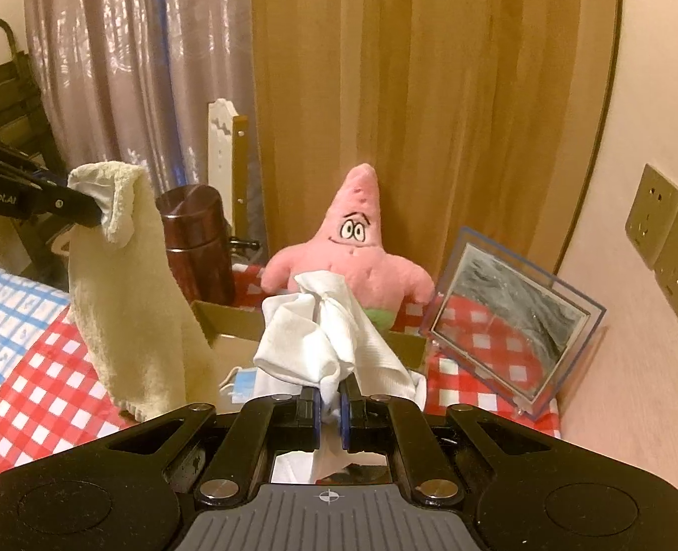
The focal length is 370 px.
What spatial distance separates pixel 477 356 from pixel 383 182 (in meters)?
0.28

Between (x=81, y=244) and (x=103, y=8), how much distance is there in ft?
5.77

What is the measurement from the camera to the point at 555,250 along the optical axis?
0.54 m

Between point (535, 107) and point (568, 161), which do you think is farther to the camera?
point (568, 161)

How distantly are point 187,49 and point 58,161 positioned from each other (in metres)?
1.20

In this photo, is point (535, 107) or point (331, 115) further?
point (331, 115)

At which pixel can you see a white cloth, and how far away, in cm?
(324, 336), 14.1 cm

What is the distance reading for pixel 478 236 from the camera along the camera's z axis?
1.505ft

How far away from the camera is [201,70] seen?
51.22 inches

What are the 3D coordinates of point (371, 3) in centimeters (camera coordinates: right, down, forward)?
(4.4, -35.1, 38.8)

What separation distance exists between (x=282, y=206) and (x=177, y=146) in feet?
3.98

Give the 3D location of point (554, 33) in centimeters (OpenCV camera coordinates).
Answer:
(27.9, -31.5, 34.9)

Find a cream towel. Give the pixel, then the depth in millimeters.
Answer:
(129, 290), 229 millimeters

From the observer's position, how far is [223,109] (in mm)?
1042

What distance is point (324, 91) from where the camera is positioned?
18.87 inches

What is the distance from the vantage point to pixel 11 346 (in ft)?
2.67

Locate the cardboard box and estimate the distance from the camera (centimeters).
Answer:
[229, 326], 53.2 centimeters

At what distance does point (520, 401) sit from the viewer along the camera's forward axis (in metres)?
0.43

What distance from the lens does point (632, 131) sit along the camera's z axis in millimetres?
327
